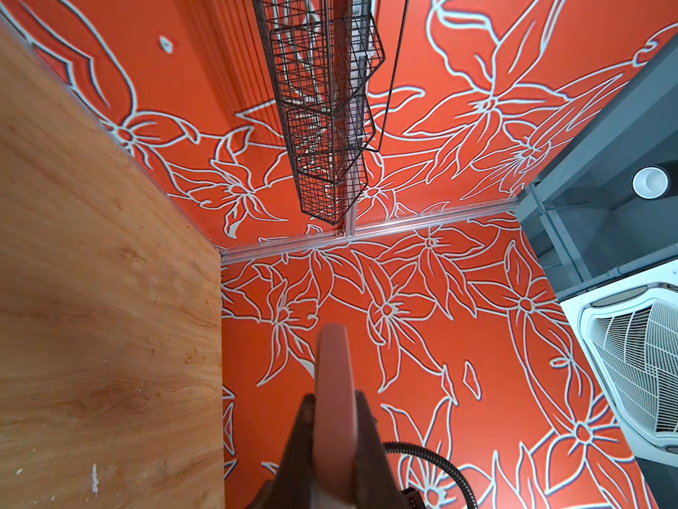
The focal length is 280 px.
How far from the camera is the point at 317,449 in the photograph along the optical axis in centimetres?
6.9

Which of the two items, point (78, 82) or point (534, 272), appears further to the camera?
point (534, 272)

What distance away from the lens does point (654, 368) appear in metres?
1.681

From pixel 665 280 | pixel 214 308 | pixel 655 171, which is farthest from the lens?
pixel 665 280

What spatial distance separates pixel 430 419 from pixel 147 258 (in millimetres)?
715

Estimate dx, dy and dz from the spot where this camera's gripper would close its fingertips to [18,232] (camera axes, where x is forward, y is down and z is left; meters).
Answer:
(0.166, -0.068, 0.306)

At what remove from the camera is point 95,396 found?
0.325 meters

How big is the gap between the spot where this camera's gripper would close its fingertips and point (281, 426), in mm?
743

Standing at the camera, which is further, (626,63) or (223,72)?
(626,63)

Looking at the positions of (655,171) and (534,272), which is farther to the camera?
(655,171)

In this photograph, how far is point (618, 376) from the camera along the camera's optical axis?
1874mm

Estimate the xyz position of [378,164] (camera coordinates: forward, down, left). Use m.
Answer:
(0.647, -0.192, -0.089)

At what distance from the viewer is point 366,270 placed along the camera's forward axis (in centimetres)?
87.4

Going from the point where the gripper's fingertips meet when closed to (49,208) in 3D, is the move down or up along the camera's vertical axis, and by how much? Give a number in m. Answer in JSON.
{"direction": "up", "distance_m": 0.095}

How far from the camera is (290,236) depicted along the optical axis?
87.8cm

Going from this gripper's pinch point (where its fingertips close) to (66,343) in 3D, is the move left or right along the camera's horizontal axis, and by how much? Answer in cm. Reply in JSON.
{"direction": "left", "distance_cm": 28.9}

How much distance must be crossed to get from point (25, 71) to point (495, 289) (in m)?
1.004

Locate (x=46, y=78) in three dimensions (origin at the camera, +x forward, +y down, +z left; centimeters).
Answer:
(31.5, -19.3, 34.5)

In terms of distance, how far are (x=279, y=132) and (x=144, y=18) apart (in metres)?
0.238

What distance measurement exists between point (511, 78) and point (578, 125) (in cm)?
28.7

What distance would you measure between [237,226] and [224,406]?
0.444 metres

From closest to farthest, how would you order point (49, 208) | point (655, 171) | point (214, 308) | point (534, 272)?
point (49, 208)
point (214, 308)
point (534, 272)
point (655, 171)

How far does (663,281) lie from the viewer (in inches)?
61.98

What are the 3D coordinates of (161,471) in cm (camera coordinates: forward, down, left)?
(42.3, 30.1, 26.5)

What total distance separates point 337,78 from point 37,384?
0.489 m

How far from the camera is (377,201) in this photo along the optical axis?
789 millimetres

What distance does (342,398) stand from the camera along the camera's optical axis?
0.264 feet
